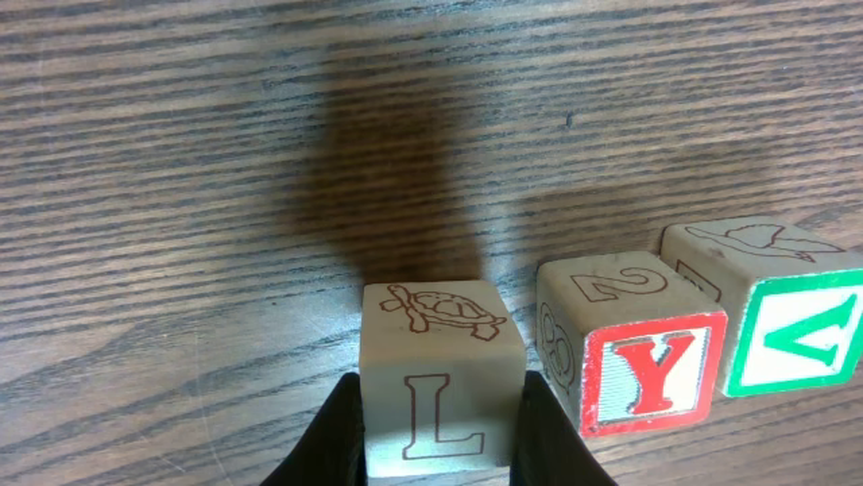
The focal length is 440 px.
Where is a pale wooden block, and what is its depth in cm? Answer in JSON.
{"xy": [784, 278], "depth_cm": 8.5}
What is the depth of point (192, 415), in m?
0.122
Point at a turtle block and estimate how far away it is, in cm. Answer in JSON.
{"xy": [441, 344], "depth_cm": 8.1}
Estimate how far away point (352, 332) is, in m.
0.116
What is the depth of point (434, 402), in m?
0.082
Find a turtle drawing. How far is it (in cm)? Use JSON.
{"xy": [433, 308], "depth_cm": 9.5}
